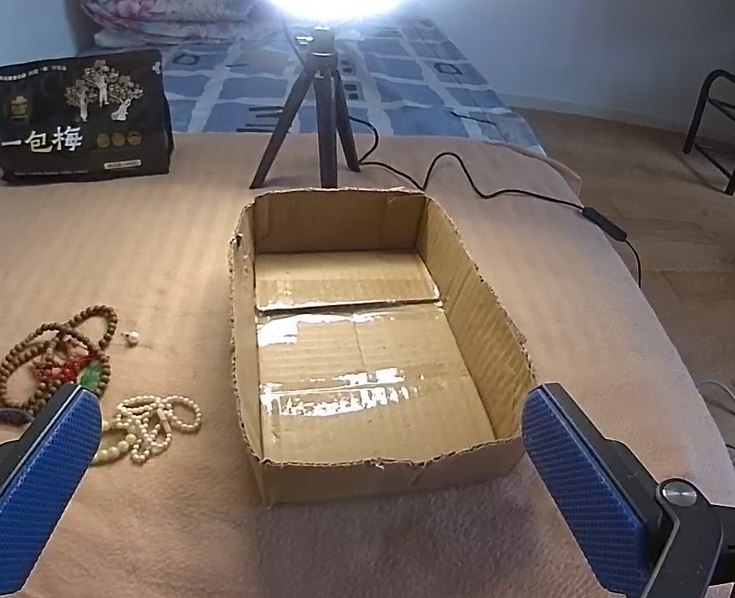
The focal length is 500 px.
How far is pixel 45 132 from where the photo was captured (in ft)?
1.600

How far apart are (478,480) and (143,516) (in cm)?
20.9

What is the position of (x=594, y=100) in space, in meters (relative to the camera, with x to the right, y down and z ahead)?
(0.941, -0.765, 1.773)

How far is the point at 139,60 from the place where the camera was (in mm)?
483

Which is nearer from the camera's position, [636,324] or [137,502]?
[137,502]

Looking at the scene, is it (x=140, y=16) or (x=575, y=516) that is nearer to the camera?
(x=575, y=516)

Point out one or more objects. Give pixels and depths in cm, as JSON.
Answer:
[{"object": "box", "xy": [363, 345], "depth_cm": 38.5}, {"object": "beads", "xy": [54, 357], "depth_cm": 33.8}]

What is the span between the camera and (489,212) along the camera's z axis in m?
0.558

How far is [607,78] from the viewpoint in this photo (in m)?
1.709

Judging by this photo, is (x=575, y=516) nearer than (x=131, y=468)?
Yes

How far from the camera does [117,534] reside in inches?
9.91

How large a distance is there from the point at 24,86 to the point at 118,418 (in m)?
0.436

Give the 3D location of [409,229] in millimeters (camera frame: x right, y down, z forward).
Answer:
(40, -65, 469)

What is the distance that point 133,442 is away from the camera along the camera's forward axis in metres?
0.299

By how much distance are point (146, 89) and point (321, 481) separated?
48.0 cm

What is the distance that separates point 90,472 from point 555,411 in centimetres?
29.6

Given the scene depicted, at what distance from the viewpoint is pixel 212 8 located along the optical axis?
102.3 centimetres

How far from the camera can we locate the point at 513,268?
48.3 centimetres
